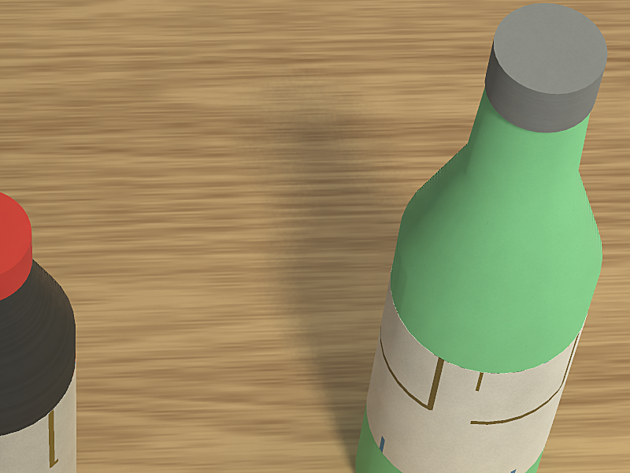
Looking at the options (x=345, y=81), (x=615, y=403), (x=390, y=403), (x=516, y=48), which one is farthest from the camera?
(x=345, y=81)

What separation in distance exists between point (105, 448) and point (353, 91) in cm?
17.7

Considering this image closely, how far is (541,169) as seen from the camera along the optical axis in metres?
0.665

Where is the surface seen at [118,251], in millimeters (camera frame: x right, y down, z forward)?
(-70, 5, 876)

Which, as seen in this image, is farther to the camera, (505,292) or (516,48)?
(505,292)

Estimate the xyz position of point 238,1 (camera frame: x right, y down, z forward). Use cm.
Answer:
(-2.9, -9.0, 94.3)

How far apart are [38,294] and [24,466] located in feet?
0.217

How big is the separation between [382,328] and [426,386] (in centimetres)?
2.7

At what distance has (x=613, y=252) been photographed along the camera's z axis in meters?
0.892

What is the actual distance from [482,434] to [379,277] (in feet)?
0.439

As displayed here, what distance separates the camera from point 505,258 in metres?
0.690

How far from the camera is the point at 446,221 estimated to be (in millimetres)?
696

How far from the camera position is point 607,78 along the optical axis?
93.6cm

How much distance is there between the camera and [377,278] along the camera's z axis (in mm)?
878

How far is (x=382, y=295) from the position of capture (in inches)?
34.40

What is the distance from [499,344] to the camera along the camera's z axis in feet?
2.334

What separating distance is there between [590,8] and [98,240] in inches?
8.57

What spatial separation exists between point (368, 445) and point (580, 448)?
0.275ft

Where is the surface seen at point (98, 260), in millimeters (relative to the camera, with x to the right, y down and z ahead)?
(-77, 8, 873)

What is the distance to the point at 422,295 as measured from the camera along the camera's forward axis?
711 millimetres

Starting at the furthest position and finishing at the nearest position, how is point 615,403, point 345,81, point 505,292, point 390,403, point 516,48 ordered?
point 345,81, point 615,403, point 390,403, point 505,292, point 516,48

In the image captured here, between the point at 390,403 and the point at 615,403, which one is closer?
the point at 390,403
